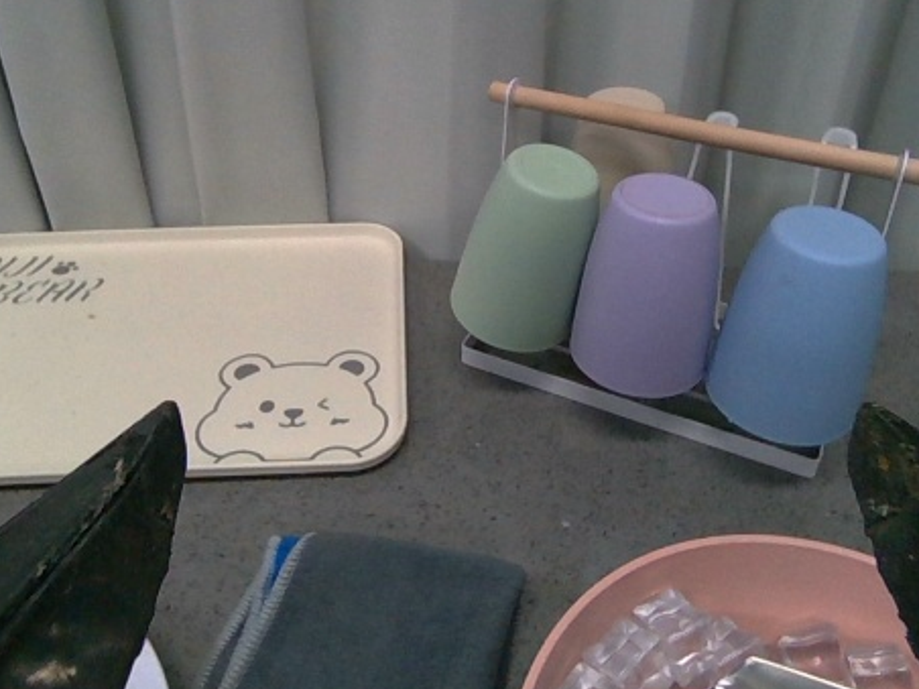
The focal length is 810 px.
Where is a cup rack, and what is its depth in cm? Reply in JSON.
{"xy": [688, 415], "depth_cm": 48.8}
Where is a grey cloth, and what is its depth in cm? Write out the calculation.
Location: (354, 627)
Edges: (226, 625), (511, 625)
Span in pixels = 511 - 226 = 285 px
Real span ~ 13.2 cm
Depth = focal length * real span / span in pixels = 810 * 13.2 / 285 = 37.5 cm
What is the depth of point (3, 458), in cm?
47.8
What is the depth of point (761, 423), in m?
0.419
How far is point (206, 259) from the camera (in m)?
0.656
